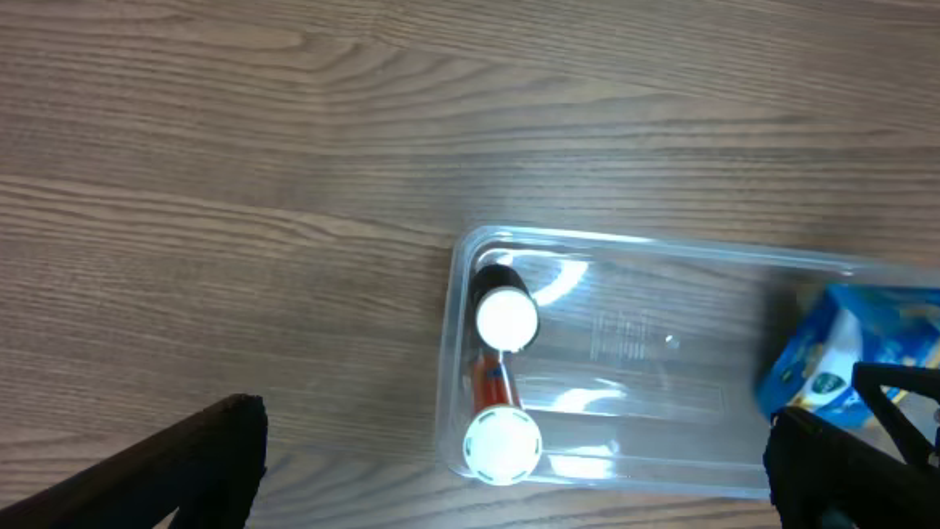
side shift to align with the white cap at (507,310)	3 mm left
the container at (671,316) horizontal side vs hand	right
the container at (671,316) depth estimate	377 mm
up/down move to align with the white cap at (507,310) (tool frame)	67 mm down
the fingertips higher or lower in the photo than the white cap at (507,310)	lower
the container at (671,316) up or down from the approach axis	down
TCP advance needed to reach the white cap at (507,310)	138 mm
